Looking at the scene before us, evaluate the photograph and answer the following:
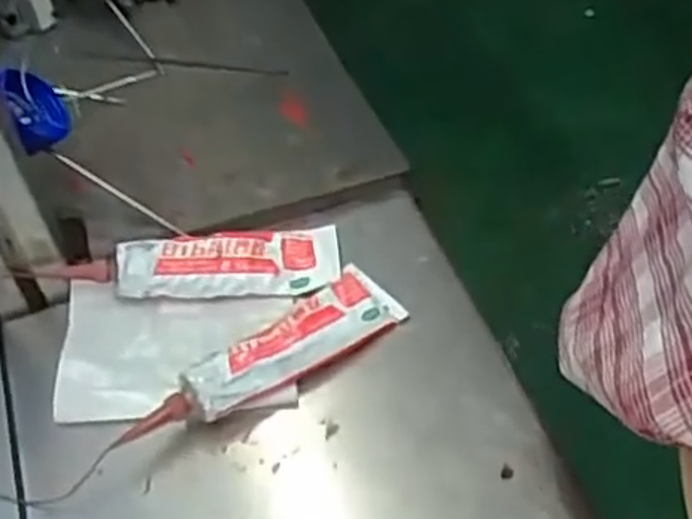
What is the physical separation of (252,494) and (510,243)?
107.5 centimetres

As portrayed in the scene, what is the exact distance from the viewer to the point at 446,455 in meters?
0.385

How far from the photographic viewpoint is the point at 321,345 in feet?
1.341

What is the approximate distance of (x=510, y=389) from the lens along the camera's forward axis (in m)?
0.408

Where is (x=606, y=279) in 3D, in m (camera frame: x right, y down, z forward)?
(0.096, 0.007, 0.335)

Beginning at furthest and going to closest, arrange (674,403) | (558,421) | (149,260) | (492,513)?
(558,421) > (149,260) > (492,513) > (674,403)

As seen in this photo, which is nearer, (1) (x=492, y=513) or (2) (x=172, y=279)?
(1) (x=492, y=513)

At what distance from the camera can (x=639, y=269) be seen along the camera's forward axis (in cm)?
30.8

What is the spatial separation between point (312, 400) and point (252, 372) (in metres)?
0.031

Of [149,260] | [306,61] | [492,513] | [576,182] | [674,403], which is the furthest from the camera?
[576,182]

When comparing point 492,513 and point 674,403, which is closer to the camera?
point 674,403

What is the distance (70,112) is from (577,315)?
10.28 inches

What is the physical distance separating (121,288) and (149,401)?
6.1 centimetres

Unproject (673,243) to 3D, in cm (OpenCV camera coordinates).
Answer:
(10.6, -0.5, 29.3)

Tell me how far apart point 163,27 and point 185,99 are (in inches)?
3.99

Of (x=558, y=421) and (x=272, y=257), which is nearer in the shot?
(x=272, y=257)

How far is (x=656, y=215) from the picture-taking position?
31.5 cm

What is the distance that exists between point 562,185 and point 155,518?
3.864ft

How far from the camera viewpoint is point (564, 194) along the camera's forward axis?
1.441m

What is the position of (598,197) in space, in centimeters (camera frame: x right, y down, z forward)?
(40.9, -10.0, 146.2)

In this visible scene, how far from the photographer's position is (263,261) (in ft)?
1.460

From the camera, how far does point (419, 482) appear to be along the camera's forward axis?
0.378m

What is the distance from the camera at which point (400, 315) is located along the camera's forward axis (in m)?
0.432
